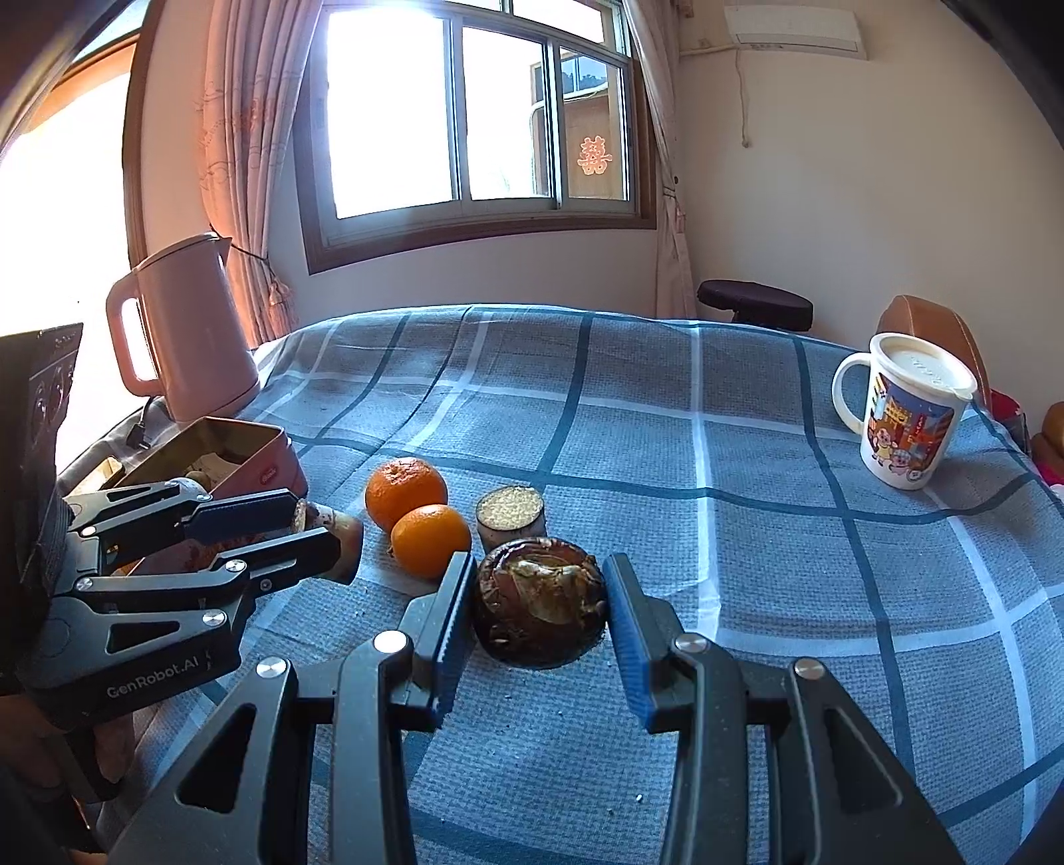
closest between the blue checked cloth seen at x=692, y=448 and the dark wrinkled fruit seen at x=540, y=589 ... The dark wrinkled fruit.
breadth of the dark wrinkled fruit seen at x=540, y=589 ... 0.04 m.
